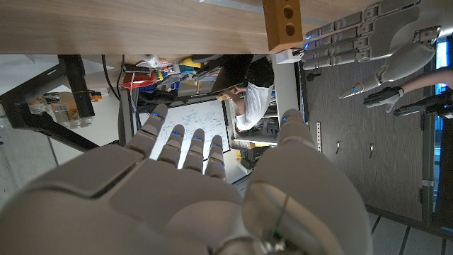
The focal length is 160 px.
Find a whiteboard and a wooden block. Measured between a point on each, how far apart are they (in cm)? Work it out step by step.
Whiteboard: at (200, 115), depth ≈ 206.0 cm
Wooden block: at (282, 10), depth ≈ 28.4 cm
Difference across the image ≈ 40.6 cm
Depth difference = 206.0 - 28.4 = 177.6 cm
Straight-line distance = √(difference across the image² + depth difference²) = √(40.6² + 177.6²) = 182.2 cm
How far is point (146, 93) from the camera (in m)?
1.405
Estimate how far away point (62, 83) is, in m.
0.457
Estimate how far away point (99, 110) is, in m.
1.821
